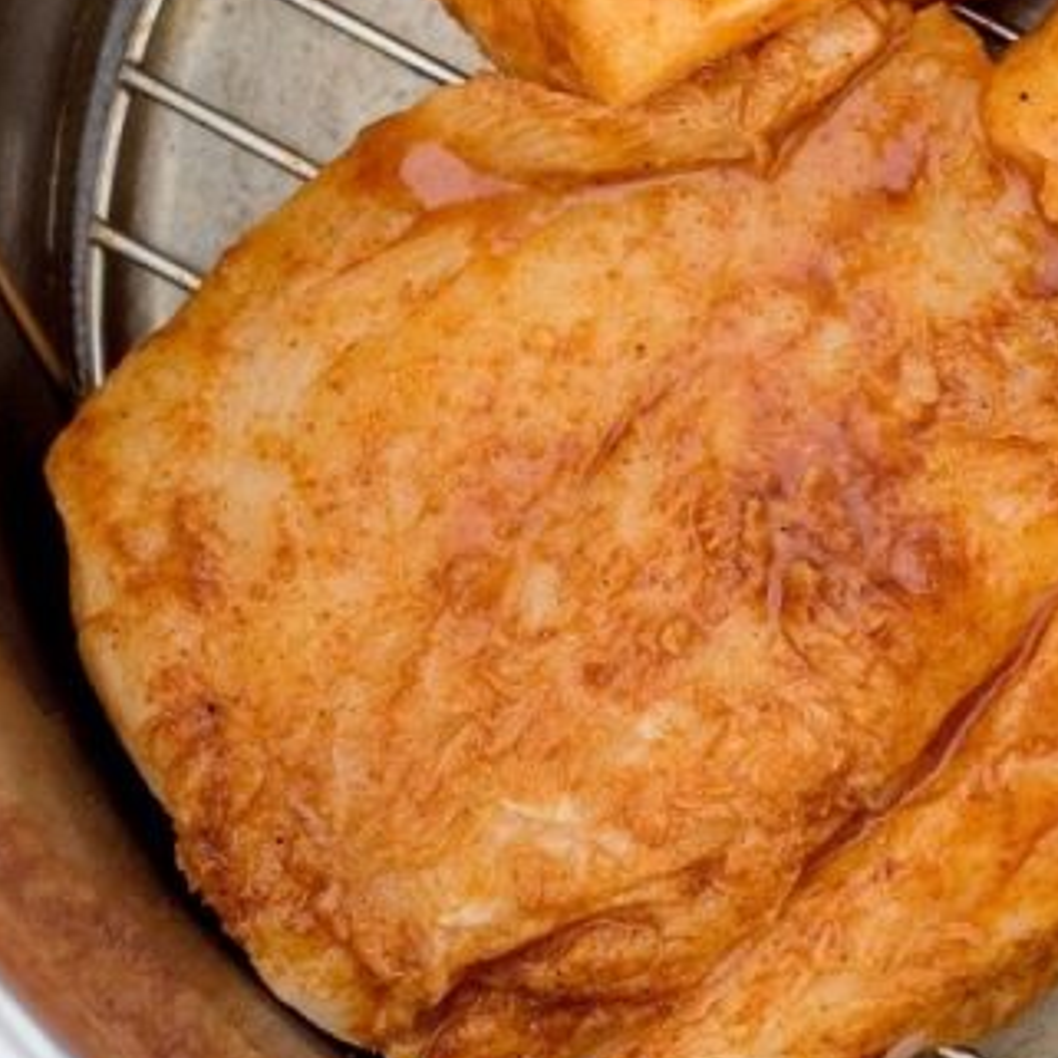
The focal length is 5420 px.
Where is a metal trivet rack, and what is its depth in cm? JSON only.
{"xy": [360, 47], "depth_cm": 61.2}
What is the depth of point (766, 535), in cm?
55.9
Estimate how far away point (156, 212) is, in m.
0.61
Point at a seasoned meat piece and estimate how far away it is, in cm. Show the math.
Pixel: (621, 561)
Opposite edges: (219, 904), (1026, 192)
Size in pixels = sqrt((1026 - 219)**2 + (904 - 192)**2) = 1076 px
Actual size ~ 11.2 cm
Depth = focal length * actual size / size in pixels = 5420 * 11.2 / 1076 = 56.4 cm
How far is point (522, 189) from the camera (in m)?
0.57
